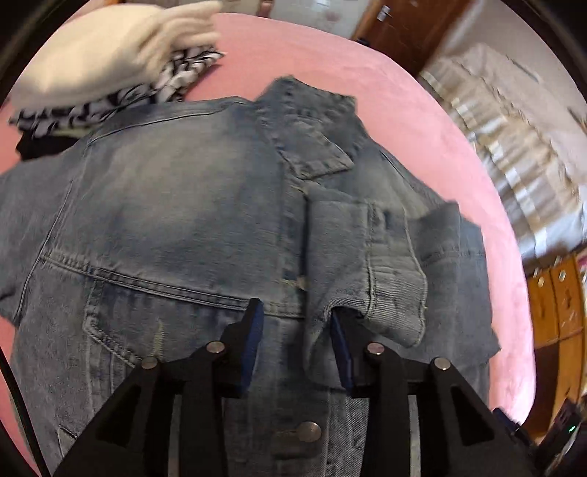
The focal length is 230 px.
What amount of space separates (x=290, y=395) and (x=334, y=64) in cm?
59.5

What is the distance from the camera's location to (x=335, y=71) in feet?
1.166

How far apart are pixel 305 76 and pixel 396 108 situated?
191mm

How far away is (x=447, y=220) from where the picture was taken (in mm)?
170

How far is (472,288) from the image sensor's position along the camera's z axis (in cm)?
17.7

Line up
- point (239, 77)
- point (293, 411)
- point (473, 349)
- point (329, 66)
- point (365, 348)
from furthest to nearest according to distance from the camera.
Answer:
point (329, 66), point (239, 77), point (473, 349), point (293, 411), point (365, 348)

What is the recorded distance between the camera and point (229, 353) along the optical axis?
0.072 m

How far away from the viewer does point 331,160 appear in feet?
0.611

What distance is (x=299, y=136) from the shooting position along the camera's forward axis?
0.623 ft

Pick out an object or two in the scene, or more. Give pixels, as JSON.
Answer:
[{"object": "folded sleeve cuff", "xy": [386, 294]}]

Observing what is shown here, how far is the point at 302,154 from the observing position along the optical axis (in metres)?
0.182

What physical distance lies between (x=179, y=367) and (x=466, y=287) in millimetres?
239

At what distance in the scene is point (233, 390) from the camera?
0.191ft

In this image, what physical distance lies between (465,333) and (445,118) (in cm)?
63.6

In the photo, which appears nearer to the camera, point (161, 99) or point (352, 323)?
point (352, 323)

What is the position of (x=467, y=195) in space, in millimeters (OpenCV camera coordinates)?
(284, -88, 280)

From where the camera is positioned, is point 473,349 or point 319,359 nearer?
point 319,359

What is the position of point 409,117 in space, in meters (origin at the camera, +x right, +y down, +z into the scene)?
(0.228, -0.257, 0.345)
